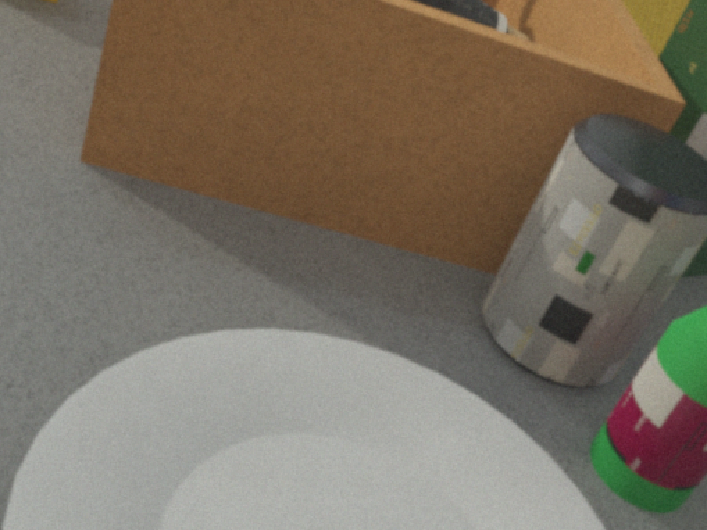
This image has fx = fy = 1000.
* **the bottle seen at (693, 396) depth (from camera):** 38 cm.
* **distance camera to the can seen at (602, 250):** 42 cm.
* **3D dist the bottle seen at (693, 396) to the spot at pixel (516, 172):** 15 cm.
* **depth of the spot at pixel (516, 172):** 48 cm.
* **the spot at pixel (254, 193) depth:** 49 cm.
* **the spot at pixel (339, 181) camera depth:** 49 cm.
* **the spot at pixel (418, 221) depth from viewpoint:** 50 cm.
